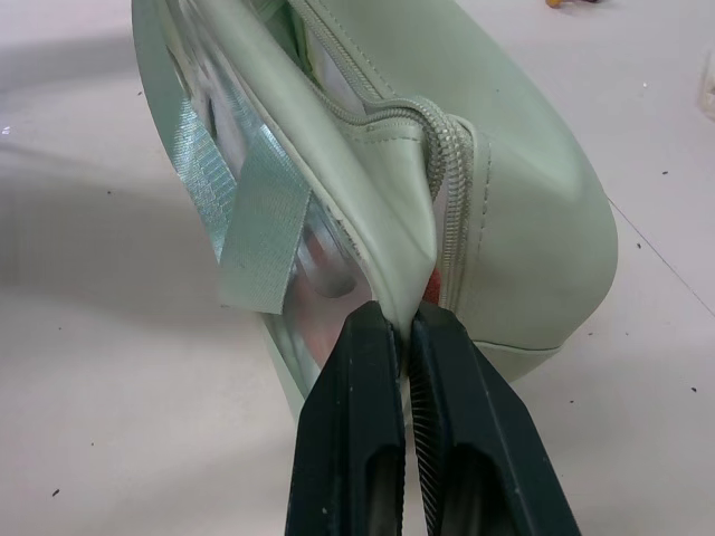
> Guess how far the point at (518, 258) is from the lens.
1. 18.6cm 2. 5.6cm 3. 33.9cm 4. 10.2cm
4.
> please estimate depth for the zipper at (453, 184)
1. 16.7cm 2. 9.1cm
2.
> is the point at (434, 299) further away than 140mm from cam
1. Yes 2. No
2.
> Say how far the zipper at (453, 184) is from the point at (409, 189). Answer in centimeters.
0.9cm
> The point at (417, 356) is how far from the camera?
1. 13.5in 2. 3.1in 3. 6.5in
2.
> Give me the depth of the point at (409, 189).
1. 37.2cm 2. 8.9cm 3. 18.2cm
2.
